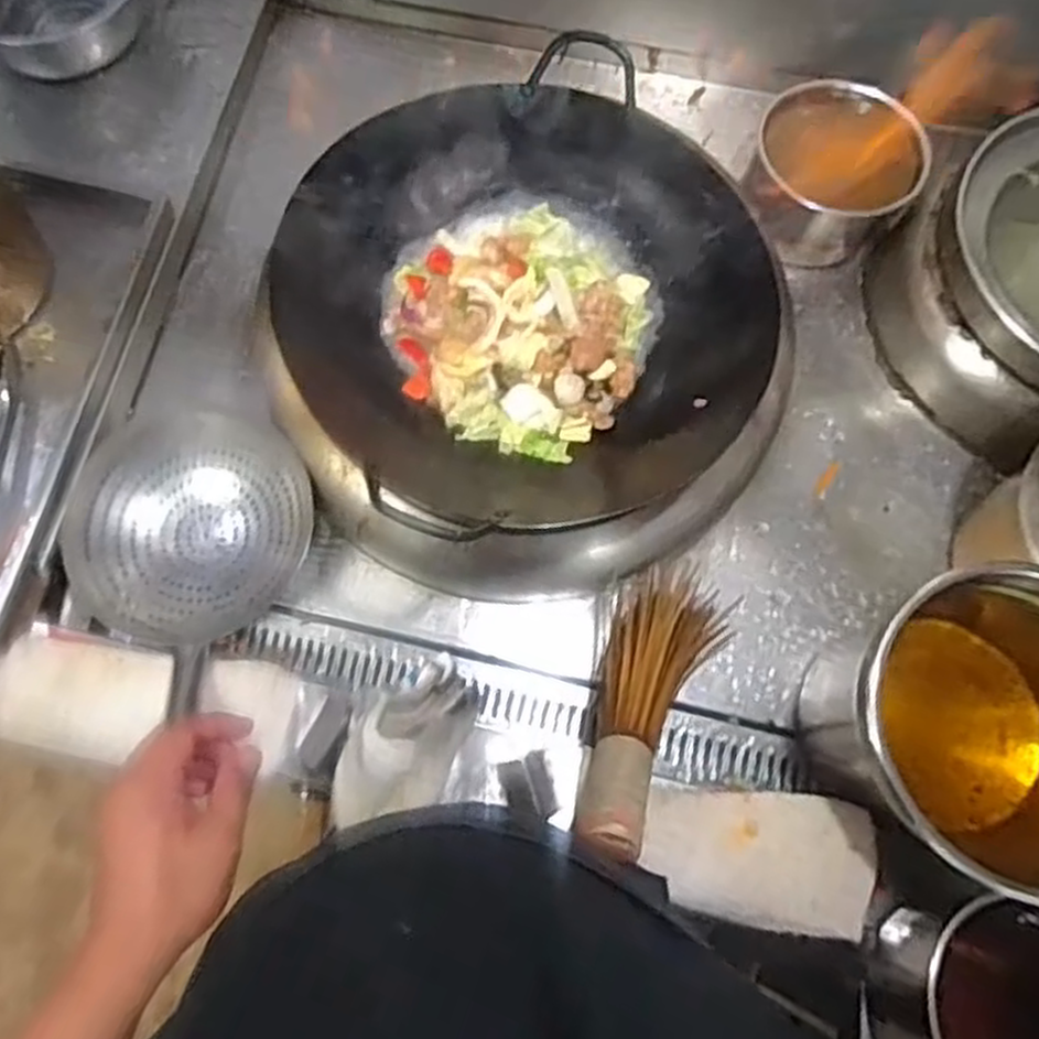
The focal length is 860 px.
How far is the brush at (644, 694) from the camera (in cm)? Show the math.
Opposite edges: (691, 573), (582, 839)
True span parallel to the image plane ≈ 25.1 cm
Span in pixels = sqrt((691 - 582)^2 + (839 - 573)^2) = 287 px
Distance = focal length * true span / span in pixels = 860 * 25.1 / 287 = 75.2 cm
